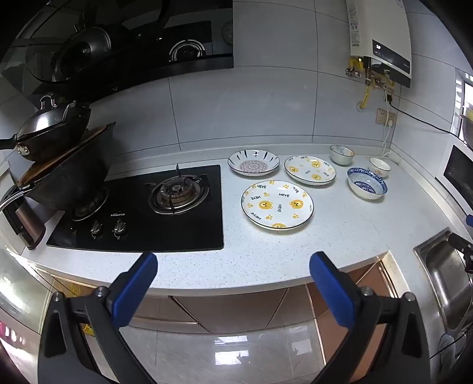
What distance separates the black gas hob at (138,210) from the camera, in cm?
52.7 cm
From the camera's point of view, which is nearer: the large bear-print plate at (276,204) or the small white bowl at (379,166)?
the large bear-print plate
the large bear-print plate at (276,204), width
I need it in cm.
20.6 cm
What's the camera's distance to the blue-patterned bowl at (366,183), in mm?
562 mm
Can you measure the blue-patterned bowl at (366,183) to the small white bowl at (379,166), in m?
0.191 m
